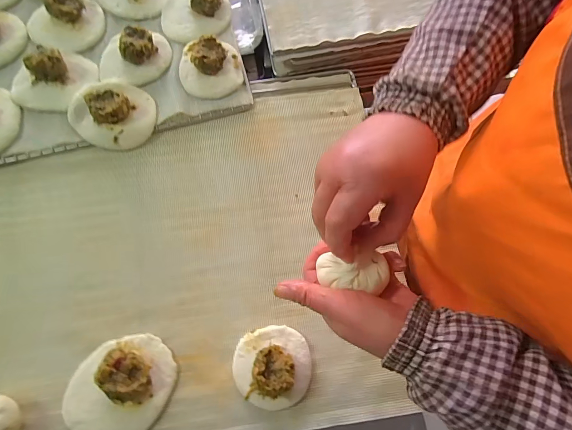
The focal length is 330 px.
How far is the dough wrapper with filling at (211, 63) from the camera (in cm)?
42.4
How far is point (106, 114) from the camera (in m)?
0.39
